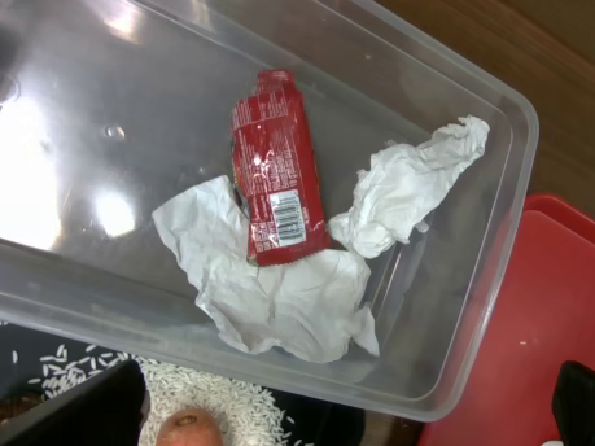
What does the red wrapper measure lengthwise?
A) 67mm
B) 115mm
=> B
